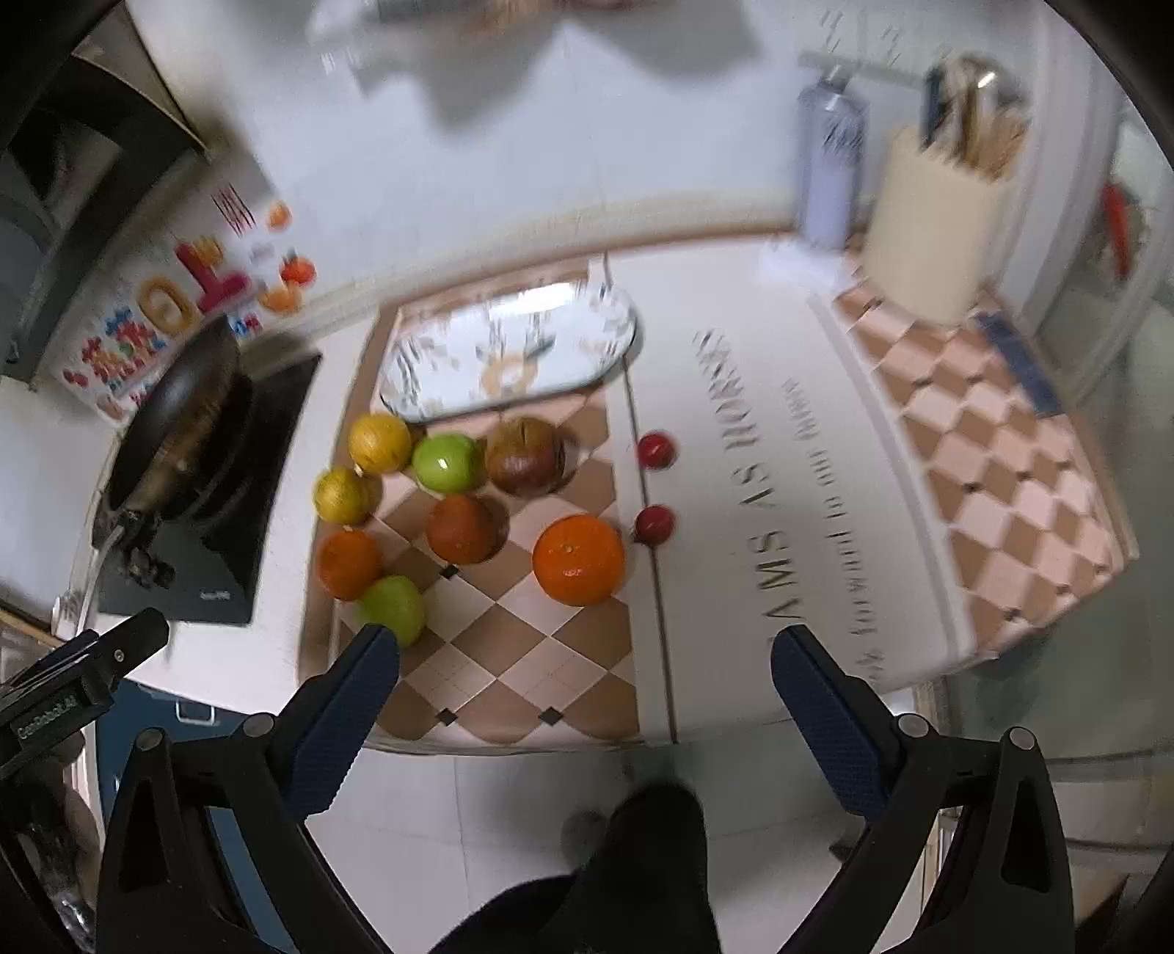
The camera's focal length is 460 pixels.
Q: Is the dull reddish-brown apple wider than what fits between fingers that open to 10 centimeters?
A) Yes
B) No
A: B) No
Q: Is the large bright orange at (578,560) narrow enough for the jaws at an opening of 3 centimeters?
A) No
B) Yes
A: A) No
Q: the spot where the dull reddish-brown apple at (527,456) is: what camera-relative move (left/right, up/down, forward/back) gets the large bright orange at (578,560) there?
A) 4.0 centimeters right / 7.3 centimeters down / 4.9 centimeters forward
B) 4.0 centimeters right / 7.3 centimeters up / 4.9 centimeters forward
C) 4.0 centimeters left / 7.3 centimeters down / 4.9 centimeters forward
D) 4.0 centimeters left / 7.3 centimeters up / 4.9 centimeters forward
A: D) 4.0 centimeters left / 7.3 centimeters up / 4.9 centimeters forward
